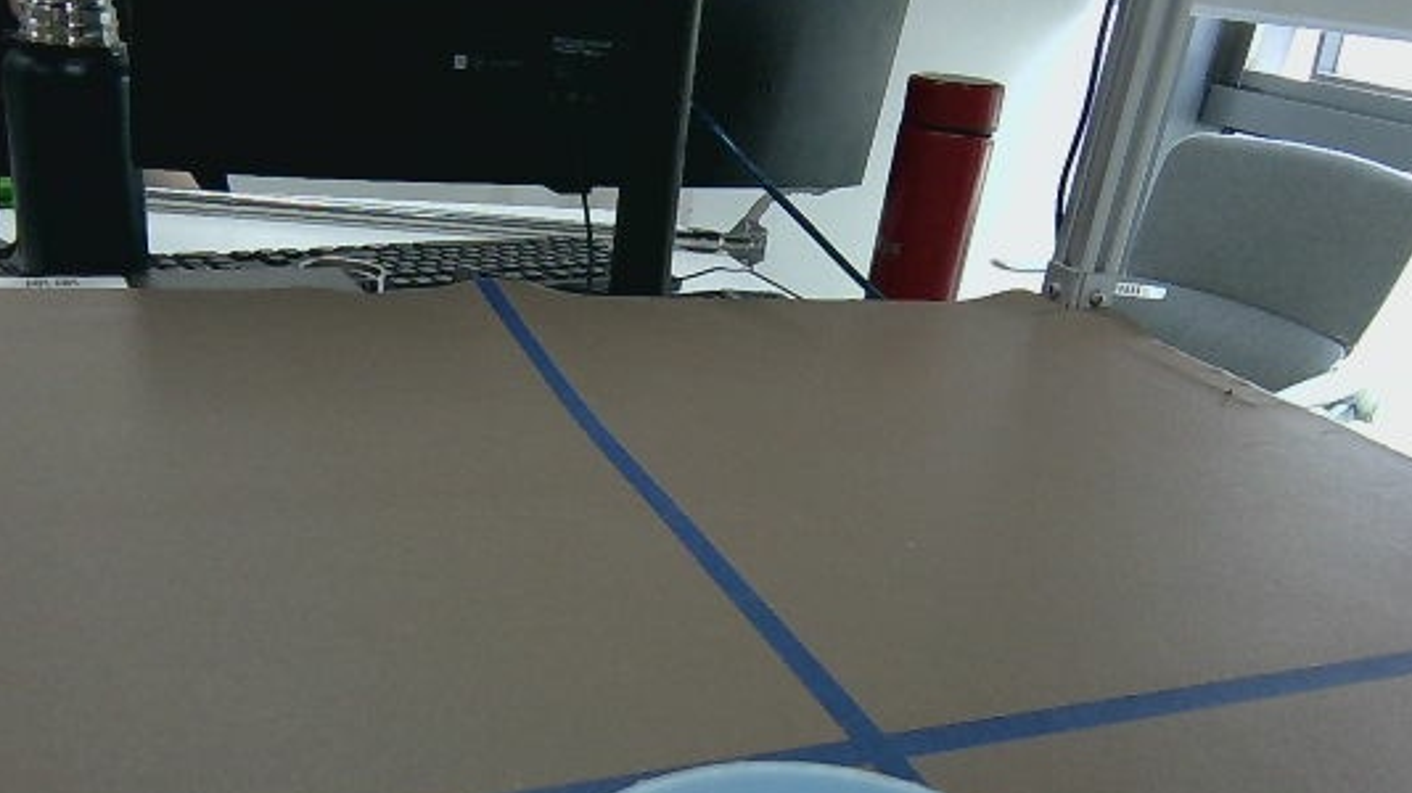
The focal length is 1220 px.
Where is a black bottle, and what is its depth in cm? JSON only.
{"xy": [64, 67], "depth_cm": 63.8}
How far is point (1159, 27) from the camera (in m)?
0.699
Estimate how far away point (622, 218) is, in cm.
71.5
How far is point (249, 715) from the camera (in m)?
0.290
